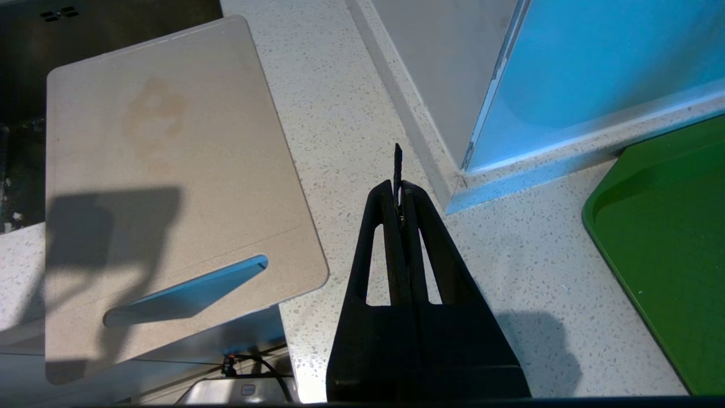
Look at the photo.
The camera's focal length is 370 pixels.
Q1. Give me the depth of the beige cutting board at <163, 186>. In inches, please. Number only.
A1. 14.5

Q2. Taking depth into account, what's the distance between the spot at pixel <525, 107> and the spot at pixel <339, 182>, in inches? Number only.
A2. 7.2

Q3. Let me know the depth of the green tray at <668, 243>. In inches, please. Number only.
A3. 12.7

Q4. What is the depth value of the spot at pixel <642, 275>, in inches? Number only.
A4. 12.3

